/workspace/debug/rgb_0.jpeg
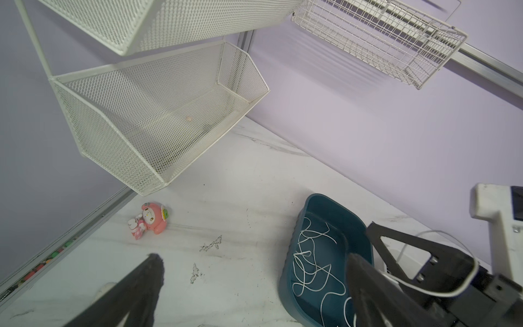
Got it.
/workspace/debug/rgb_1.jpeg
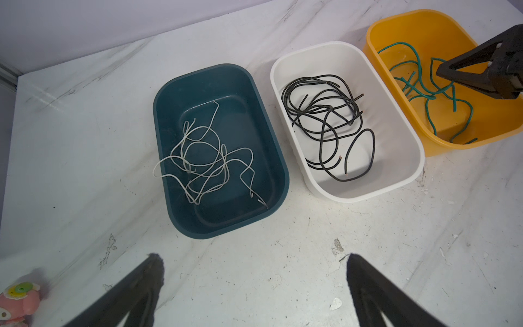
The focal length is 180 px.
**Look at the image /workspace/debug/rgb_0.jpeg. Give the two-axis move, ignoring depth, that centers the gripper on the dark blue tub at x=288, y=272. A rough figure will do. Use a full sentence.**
Aligning the claw with the dark blue tub at x=288, y=272 in the end effector's frame takes 5 cm to the right and 20 cm down.

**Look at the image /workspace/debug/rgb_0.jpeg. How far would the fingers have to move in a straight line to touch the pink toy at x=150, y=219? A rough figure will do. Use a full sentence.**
Measured at the fingertips, my distance to the pink toy at x=150, y=219 is 28 cm.

